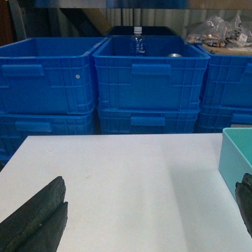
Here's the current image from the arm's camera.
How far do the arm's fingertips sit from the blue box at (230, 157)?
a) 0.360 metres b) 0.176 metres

a

